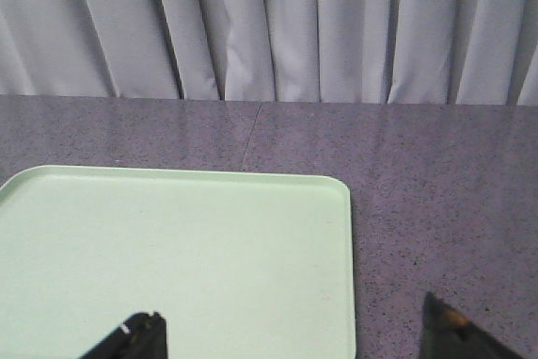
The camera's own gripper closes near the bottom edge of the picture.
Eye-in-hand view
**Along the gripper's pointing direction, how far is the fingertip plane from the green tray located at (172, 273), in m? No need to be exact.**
~0.26 meters.

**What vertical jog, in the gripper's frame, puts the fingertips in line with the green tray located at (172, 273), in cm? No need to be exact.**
Down: 12 centimeters.

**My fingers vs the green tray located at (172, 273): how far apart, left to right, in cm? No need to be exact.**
Left: 10 centimeters.

